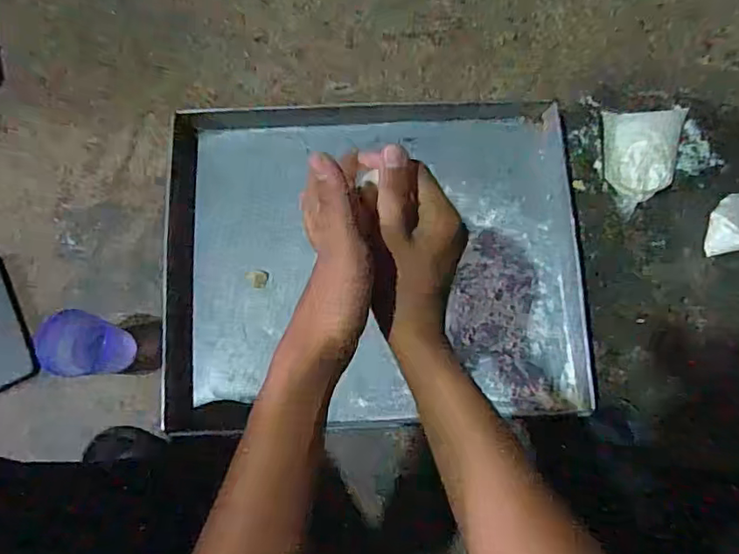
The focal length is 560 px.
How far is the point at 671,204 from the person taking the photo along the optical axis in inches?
30.49

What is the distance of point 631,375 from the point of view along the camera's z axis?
0.73 meters

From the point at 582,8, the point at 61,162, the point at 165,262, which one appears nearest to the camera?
the point at 165,262

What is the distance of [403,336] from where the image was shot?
1.271ft

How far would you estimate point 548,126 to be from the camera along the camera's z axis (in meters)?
0.77

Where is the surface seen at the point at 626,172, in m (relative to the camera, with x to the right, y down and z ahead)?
(0.351, -0.143, 0.764)

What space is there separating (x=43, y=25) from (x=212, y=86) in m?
0.26

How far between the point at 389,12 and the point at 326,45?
0.367ft

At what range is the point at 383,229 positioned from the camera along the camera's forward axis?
15.13 inches

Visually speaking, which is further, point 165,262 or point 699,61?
point 699,61

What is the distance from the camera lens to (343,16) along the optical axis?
2.808 feet

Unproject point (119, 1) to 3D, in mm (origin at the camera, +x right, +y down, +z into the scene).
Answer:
(-371, -409, 836)

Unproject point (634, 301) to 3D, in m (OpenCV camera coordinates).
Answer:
(0.354, 0.032, 0.749)

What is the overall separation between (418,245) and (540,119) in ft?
1.54

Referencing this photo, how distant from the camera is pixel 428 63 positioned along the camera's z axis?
2.731ft

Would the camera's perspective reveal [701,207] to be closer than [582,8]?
Yes

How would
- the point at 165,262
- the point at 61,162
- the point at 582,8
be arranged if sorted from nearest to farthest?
1. the point at 165,262
2. the point at 61,162
3. the point at 582,8

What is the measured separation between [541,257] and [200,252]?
45.5 centimetres

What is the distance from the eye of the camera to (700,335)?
746mm

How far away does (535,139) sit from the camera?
0.77m

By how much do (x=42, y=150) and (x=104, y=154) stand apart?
0.09 metres

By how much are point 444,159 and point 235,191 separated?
29.1 cm

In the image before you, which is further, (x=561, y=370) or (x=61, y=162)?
(x=61, y=162)
